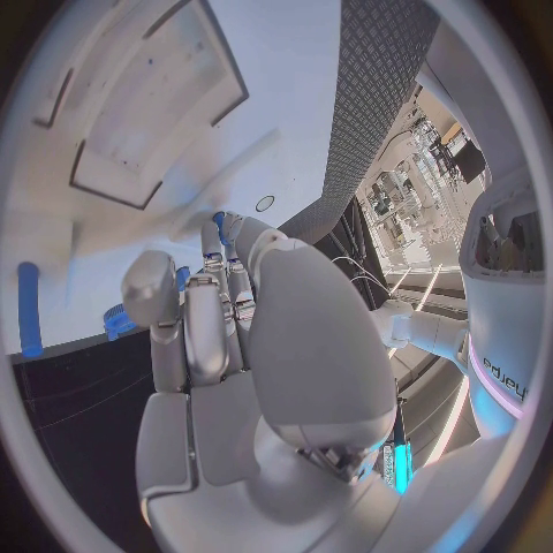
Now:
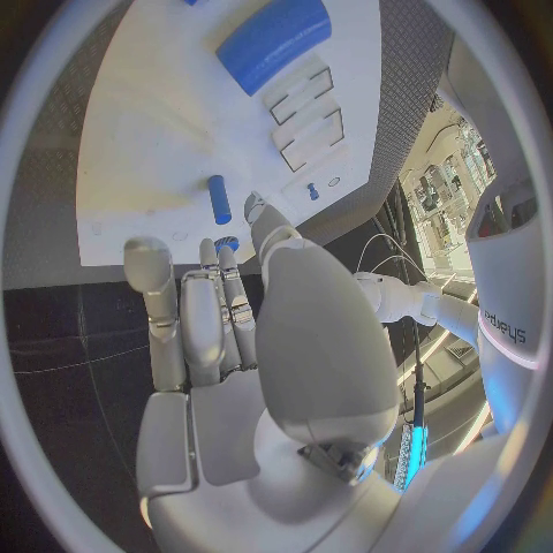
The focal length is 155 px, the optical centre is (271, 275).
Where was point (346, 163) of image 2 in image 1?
[281, 170]
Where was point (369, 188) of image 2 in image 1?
[323, 204]
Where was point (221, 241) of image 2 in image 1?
[115, 311]
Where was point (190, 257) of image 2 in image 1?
[88, 331]
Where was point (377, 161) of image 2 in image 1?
[334, 167]
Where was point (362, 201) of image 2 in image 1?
[315, 221]
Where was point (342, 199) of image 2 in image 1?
[287, 224]
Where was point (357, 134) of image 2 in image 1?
[297, 110]
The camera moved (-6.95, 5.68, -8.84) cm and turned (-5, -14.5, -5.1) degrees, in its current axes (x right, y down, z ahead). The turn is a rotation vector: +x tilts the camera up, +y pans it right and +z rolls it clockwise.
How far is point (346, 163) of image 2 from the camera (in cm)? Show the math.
Same point in image 1: (281, 170)
Lens distortion: too large to triangulate
Depth by eye ≈ 20.3 cm
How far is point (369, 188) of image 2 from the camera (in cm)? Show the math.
Same point in image 1: (323, 204)
Lens distortion: too large to triangulate
Depth by eye ≈ 32.3 cm
